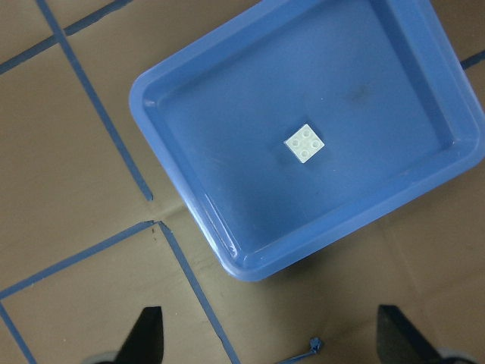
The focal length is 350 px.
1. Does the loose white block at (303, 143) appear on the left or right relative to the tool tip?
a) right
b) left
a
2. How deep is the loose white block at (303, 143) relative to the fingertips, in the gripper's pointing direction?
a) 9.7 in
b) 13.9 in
a
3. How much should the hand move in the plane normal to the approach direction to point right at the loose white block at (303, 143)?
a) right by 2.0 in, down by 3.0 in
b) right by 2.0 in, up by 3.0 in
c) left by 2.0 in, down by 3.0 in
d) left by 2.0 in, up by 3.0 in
b
